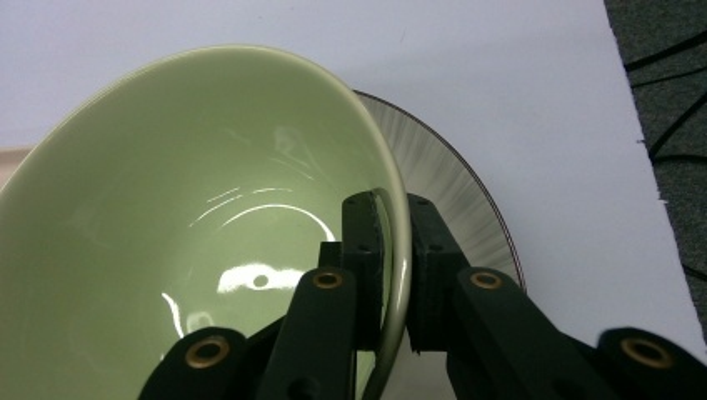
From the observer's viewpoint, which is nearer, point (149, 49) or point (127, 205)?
point (127, 205)

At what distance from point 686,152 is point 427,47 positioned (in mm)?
787

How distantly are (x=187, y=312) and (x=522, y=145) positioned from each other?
14.2 cm

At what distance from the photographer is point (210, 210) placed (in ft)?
0.456

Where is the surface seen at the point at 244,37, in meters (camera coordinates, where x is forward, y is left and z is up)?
(0.207, 0.062, 0.093)

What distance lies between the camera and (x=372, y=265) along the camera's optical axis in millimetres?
72

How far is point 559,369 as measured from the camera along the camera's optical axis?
4.6 centimetres

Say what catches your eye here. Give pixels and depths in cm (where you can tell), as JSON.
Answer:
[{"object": "green wall", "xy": [399, 275]}, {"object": "plate", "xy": [451, 179], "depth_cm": 12.3}]

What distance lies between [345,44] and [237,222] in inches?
4.28

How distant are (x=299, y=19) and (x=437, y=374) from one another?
0.188 meters

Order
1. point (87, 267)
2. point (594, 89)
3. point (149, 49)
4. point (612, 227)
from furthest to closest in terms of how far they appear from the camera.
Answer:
1. point (149, 49)
2. point (594, 89)
3. point (612, 227)
4. point (87, 267)

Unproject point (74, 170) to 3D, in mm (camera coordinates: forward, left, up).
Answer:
(98, 76, 8)

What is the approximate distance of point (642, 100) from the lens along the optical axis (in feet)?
2.412

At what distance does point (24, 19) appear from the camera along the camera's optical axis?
0.275m

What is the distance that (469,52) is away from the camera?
0.167 metres

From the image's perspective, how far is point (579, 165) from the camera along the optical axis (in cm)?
13.6

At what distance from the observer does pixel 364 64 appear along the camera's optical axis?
0.587ft

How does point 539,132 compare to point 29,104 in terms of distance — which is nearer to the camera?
point 539,132
